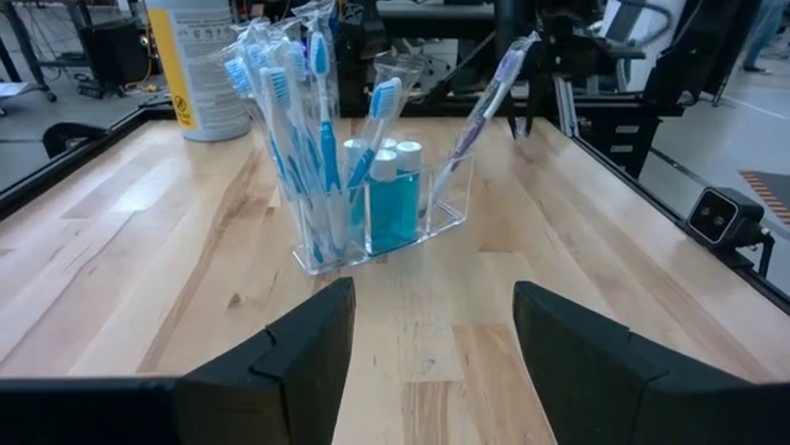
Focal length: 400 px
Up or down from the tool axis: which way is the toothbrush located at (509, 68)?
up
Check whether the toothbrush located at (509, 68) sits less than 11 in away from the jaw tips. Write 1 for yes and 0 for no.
0
